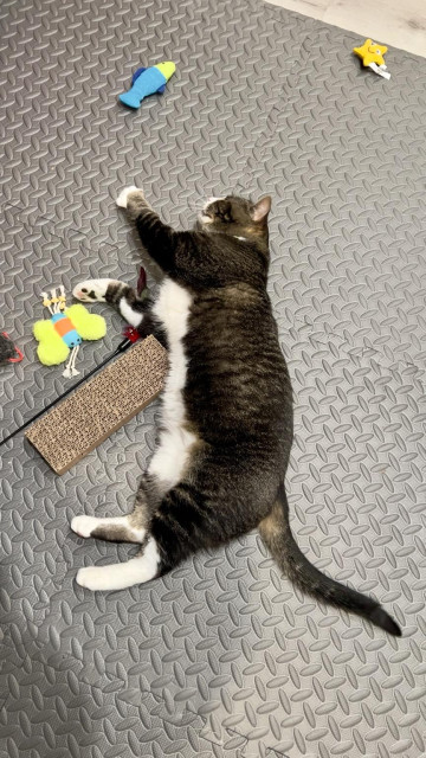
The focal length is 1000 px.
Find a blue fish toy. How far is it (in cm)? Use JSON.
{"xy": [148, 83], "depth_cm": 152.3}
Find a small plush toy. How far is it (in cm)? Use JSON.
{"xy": [65, 332], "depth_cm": 140.1}
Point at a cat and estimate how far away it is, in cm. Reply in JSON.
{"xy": [213, 404], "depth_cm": 132.6}
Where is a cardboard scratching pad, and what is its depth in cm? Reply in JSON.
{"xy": [101, 405], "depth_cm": 137.3}
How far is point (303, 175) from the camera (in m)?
1.545
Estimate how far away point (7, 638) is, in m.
1.317
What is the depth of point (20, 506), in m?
1.366
